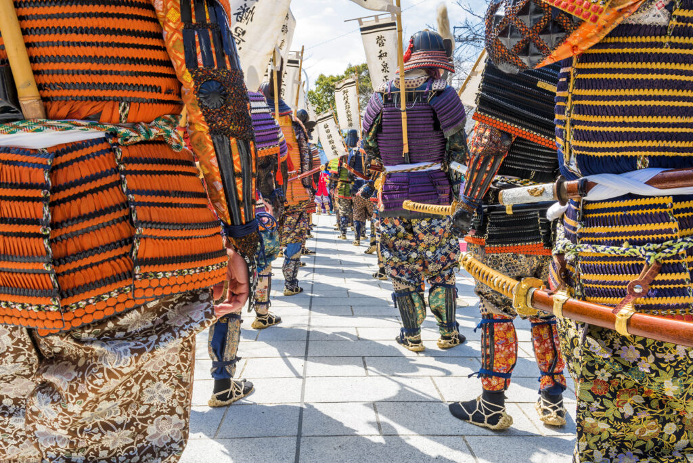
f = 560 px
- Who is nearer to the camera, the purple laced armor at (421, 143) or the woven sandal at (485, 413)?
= woven sandal
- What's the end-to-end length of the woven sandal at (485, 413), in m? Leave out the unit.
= 0.25
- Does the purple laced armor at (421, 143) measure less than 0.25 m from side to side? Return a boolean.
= False
